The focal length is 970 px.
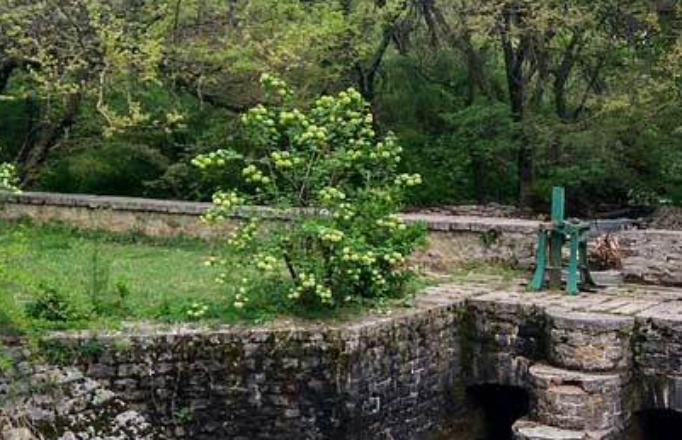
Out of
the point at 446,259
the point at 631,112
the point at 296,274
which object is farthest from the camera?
the point at 631,112

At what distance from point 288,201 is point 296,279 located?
0.82 meters

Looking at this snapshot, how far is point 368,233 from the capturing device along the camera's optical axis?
9.62 meters

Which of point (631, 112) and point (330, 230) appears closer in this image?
point (330, 230)

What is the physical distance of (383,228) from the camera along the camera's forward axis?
9.66 m

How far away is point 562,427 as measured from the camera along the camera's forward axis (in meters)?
8.80

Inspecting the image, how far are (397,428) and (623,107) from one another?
8804 mm

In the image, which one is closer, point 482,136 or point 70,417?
point 70,417

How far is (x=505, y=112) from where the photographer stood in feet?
56.9

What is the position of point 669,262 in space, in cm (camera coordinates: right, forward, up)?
(376, 1113, -48)

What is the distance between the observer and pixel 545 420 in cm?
894

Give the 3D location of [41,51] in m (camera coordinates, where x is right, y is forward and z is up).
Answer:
(-4.45, 14.42, 2.51)

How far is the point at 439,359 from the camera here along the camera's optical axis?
9.77 metres

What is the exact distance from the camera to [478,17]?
1650 centimetres

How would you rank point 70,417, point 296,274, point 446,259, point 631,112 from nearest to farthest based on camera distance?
point 70,417 → point 296,274 → point 446,259 → point 631,112

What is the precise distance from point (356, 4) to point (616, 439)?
1039 centimetres

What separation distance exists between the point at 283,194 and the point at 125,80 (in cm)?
666

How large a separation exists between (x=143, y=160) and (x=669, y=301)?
10187 mm

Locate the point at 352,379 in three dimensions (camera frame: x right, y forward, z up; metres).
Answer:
(0.11, 8.71, -1.42)

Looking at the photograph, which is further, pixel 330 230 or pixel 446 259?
pixel 446 259

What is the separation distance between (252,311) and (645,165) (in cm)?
1079

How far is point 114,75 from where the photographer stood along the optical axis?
15127mm

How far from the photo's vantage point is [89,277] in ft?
35.8
